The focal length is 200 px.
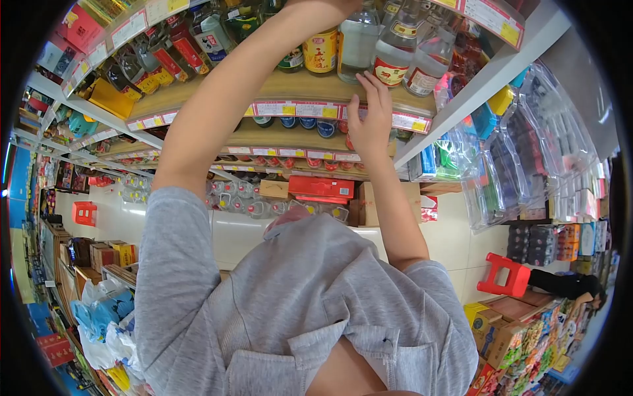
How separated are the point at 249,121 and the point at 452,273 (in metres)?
2.12

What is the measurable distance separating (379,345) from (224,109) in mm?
293

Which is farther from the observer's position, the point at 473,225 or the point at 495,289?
the point at 495,289

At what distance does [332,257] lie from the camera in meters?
0.39

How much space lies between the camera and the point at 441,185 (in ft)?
2.97

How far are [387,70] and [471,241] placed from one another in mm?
1994

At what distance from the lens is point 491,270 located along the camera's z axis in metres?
1.52

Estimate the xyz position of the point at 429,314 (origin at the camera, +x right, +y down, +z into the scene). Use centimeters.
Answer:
(15.4, 15.0, 21.1)

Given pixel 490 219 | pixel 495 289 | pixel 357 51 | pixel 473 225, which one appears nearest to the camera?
pixel 490 219

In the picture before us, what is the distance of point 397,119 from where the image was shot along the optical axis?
372mm

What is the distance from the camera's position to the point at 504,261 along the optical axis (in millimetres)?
1487

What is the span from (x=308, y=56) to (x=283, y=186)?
1.00 m

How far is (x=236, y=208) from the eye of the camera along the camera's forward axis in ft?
4.85

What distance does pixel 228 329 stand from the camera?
15.6cm

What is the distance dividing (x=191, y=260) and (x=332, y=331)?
161mm

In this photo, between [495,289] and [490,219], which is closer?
[490,219]

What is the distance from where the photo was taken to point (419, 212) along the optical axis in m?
0.92

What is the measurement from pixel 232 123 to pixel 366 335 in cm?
27.8

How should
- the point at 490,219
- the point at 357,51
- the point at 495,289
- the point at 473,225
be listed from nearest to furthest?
the point at 490,219 → the point at 473,225 → the point at 357,51 → the point at 495,289

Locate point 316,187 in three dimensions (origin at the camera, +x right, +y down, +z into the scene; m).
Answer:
(0.011, -0.083, 1.092)

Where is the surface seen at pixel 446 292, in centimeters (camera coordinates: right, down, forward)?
(21.6, 14.8, 25.9)

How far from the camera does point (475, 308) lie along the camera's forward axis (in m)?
1.42
